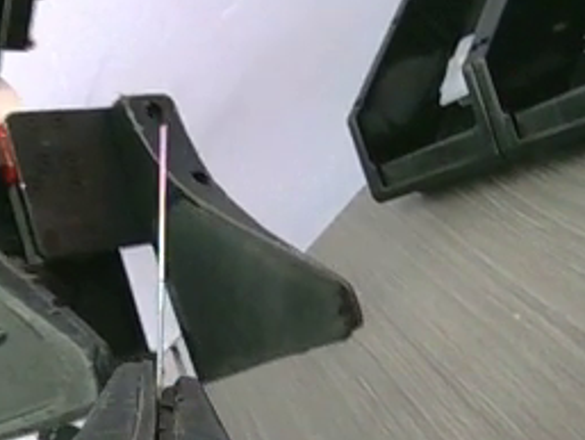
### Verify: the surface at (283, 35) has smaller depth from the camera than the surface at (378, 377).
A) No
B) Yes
A

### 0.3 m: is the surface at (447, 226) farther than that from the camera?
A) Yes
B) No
A

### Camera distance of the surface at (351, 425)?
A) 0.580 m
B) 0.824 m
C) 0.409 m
A

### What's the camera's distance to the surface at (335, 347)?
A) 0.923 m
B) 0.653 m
B

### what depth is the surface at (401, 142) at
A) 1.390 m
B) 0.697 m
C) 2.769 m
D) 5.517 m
B

